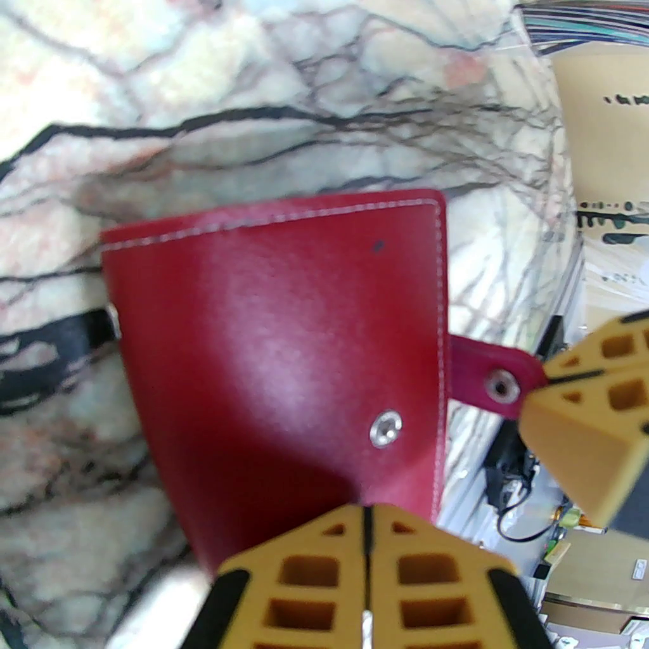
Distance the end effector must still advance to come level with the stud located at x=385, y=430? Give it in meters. Estimated 0.01 meters.
